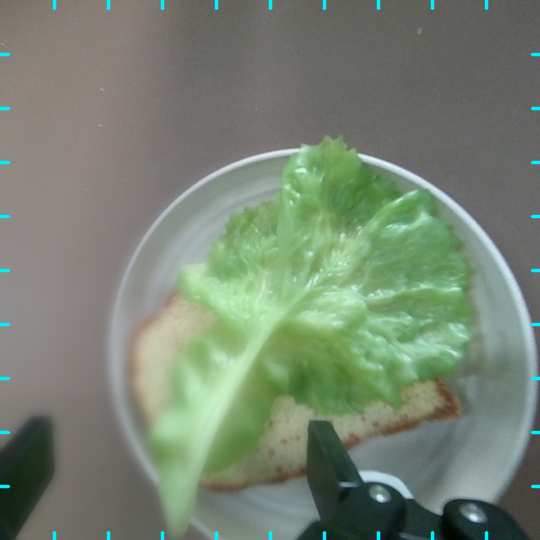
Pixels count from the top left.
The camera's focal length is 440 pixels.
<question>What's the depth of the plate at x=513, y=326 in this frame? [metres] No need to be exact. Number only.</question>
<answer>0.18</answer>
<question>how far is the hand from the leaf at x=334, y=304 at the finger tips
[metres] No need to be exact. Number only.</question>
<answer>0.08</answer>
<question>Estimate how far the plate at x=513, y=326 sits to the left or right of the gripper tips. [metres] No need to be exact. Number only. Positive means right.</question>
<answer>+0.13</answer>
